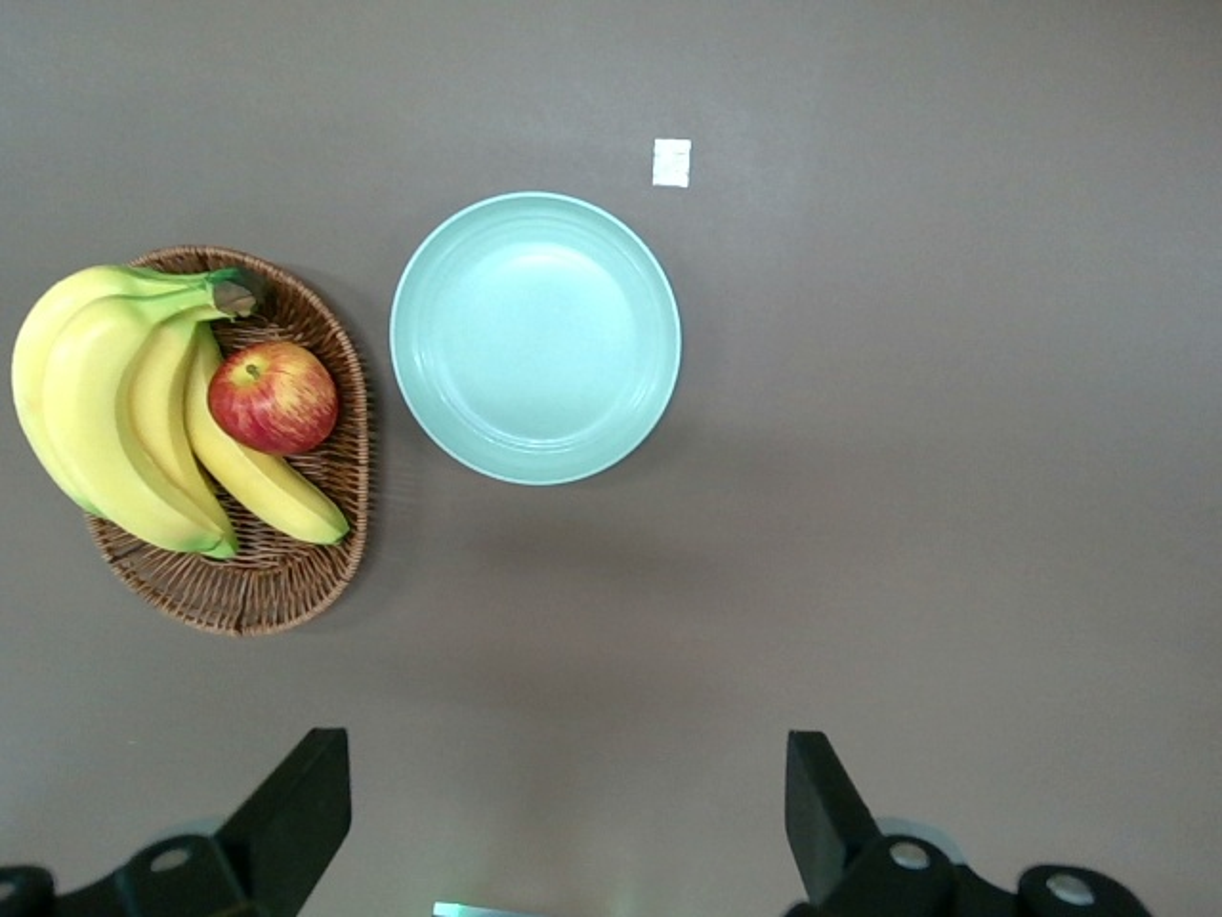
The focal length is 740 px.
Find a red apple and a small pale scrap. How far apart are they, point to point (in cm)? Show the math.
Red apple: pixel (273, 400), depth ~ 46.0 cm
Small pale scrap: pixel (673, 153), depth ~ 49.4 cm
Gap in the image plane ~ 30.3 cm
Depth gap = 49.4 - 46.0 = 3.4 cm
Total distance = sqrt(gap in the image plane**2 + depth gap**2) = sqrt(30.3**2 + 3.4**2) = 30.5 cm
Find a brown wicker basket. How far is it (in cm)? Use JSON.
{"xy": [281, 581], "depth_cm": 55.9}
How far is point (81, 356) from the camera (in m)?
0.418
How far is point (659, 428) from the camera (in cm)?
54.2
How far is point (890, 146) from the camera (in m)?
0.490
